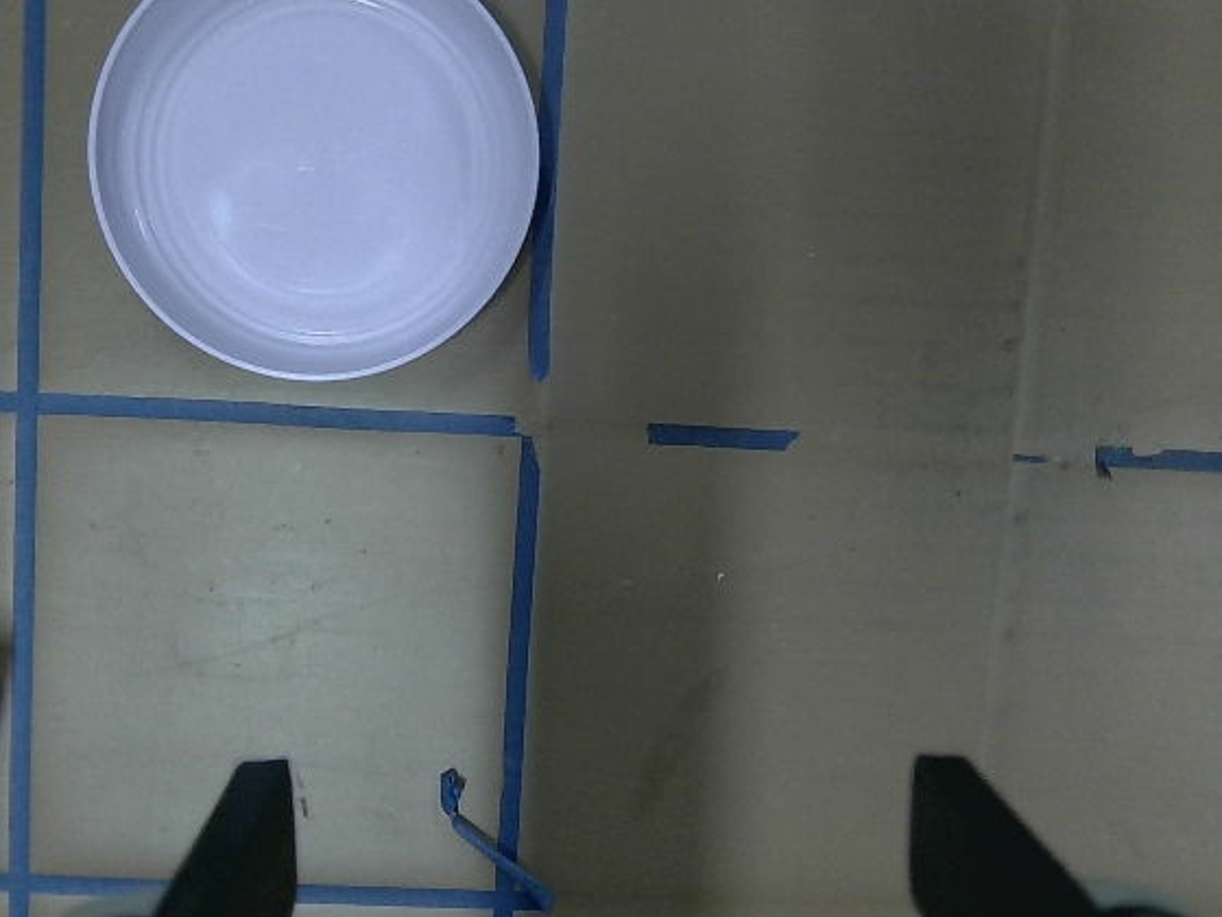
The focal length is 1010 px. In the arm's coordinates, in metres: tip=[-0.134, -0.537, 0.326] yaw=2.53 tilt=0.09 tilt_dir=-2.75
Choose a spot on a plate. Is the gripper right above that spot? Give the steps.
Plate: pixel (313, 138)
Going straight down, the gripper lands at: (530, 503)
Gap right in the image ≈ -0.095 m
Gap up in the image ≈ 0.168 m
Image right, in the arm's axes = (cos(yaw), sin(yaw)) = (cos(2.53), sin(2.53)) = (-0.819, 0.574)
Image up, in the arm's axes = (-sin(yaw), cos(yaw)) = (-0.574, -0.819)
Move = gap right × image right + gap up × image up = -0.095 × (-0.819, 0.574) + 0.168 × (-0.574, -0.819) = (-0.019, -0.192) m
New position = tip + move = (-0.134, -0.537) + (-0.019, -0.192) = (-0.153, -0.729) m
Length of the move = √((-0.019)² + (-0.192)²) = 0.193 m
Lined up (within 0.02 m)? 0.193 ≥ 0.02, so no
